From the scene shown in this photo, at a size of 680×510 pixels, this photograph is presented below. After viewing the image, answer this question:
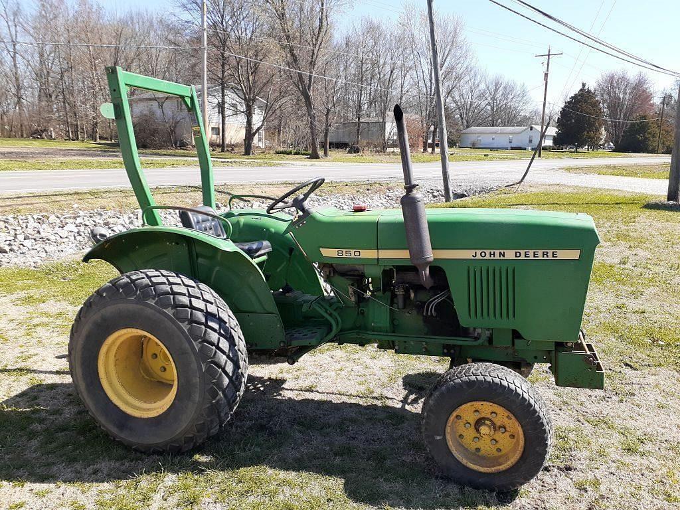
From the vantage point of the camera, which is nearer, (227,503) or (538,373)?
(227,503)

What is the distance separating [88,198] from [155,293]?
7791 mm

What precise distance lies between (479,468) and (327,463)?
79cm

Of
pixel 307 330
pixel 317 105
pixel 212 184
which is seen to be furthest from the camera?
pixel 317 105

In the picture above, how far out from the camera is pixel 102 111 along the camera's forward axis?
306 centimetres

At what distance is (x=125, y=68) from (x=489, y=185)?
30.4m

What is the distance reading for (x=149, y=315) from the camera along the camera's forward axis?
2.75m

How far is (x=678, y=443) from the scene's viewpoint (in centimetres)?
312

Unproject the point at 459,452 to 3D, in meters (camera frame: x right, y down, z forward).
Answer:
(0.60, 0.99, 2.68)

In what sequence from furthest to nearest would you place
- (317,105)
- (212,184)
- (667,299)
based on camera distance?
(317,105) → (667,299) → (212,184)

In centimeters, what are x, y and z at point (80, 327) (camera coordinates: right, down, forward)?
(-139, 39, 288)

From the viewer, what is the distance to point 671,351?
14.9ft

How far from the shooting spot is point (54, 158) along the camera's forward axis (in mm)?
19531

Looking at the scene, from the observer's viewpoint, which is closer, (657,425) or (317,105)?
(657,425)

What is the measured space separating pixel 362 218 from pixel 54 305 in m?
3.84

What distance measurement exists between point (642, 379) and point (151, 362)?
3.50 metres

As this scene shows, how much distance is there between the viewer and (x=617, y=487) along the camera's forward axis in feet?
8.87

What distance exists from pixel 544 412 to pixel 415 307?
2.93 ft

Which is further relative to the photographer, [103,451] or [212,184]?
[212,184]

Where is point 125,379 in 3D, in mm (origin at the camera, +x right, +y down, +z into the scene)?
(-1199, 695, 2990)

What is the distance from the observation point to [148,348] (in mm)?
3121

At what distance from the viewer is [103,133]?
137 feet

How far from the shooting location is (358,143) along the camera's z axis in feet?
149
